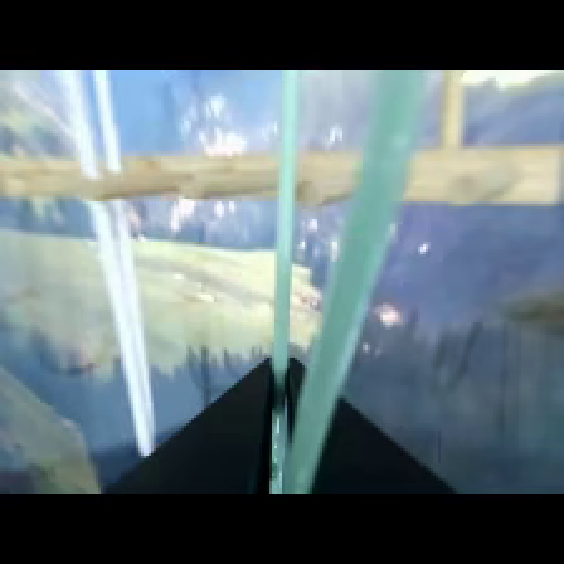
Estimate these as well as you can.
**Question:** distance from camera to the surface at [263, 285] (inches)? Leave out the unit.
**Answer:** 11.4

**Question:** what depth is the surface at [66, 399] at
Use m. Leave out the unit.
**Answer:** 0.368

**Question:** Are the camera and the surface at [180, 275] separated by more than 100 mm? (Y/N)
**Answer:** Y

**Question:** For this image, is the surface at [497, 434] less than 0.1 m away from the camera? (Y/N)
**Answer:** N

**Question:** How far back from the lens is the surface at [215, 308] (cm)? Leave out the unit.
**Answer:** 30.5

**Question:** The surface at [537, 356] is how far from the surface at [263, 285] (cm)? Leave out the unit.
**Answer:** 12.3

